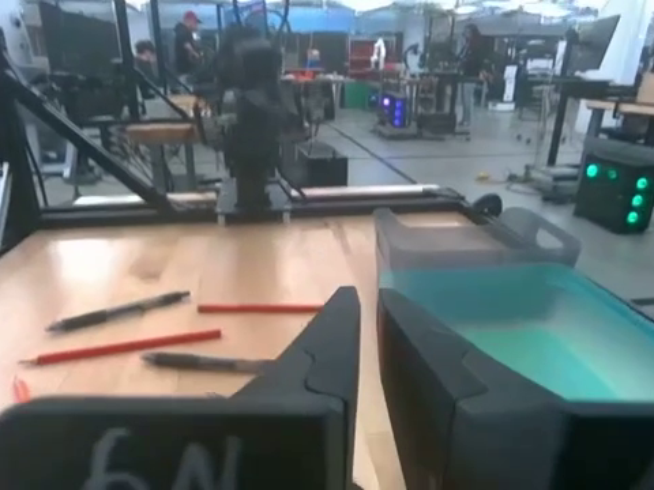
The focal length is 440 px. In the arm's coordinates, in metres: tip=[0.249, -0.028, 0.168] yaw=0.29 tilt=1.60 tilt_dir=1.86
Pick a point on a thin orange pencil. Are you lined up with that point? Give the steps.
Thin orange pencil: pixel (19, 387)
Spot straight below the gripper: below the image
Offset right in the image ≈ -0.259 m
Offset up in the image ≈ 0.202 m
Image right, in the arm's axes = (cos(yaw), sin(yaw)) = (cos(0.29), sin(0.29)) = (0.958, 0.286)
Image up, in the arm's axes = (-sin(yaw), cos(yaw)) = (-0.286, 0.958)
Move = offset right × image right + offset up × image up = -0.259 × (0.958, 0.286) + 0.202 × (-0.286, 0.958) = (-0.306, 0.119) m
New position = tip + move = (0.249, -0.028) + (-0.306, 0.119) = (-0.057, 0.091) m
Length of the move = √((-0.306)² + 0.119²) = 0.328 m
Lined up (within 0.02 m)? 0.328 ≥ 0.02, so no
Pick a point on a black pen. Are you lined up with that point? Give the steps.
Black pen: pixel (98, 317)
Spot straight below the gripper: below the image
Offset right in the image ≈ -0.243 m
Offset up in the image ≈ 0.304 m
Image right, in the arm's axes = (cos(yaw), sin(yaw)) = (cos(0.29), sin(0.29)) = (0.958, 0.286)
Image up, in the arm's axes = (-sin(yaw), cos(yaw)) = (-0.286, 0.958)
Move = offset right × image right + offset up × image up = -0.243 × (0.958, 0.286) + 0.304 × (-0.286, 0.958) = (-0.320, 0.222) m
New position = tip + move = (0.249, -0.028) + (-0.320, 0.222) = (-0.071, 0.194) m
Length of the move = √((-0.320)² + 0.222²) = 0.389 m
Lined up (within 0.02 m)? 0.389 ≥ 0.02, so no
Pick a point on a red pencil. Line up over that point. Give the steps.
Red pencil: pixel (53, 358)
Spot straight below the gripper: below the image
Offset right in the image ≈ -0.252 m
Offset up in the image ≈ 0.238 m
Image right, in the arm's axes = (cos(yaw), sin(yaw)) = (cos(0.29), sin(0.29)) = (0.958, 0.286)
Image up, in the arm's axes = (-sin(yaw), cos(yaw)) = (-0.286, 0.958)
Move = offset right × image right + offset up × image up = -0.252 × (0.958, 0.286) + 0.238 × (-0.286, 0.958) = (-0.309, 0.156) m
New position = tip + move = (0.249, -0.028) + (-0.309, 0.156) = (-0.060, 0.128) m
Length of the move = √((-0.309)² + 0.156²) = 0.346 m
Lined up before moving (within 0.02 m)? 0.346 ≥ 0.02, so no
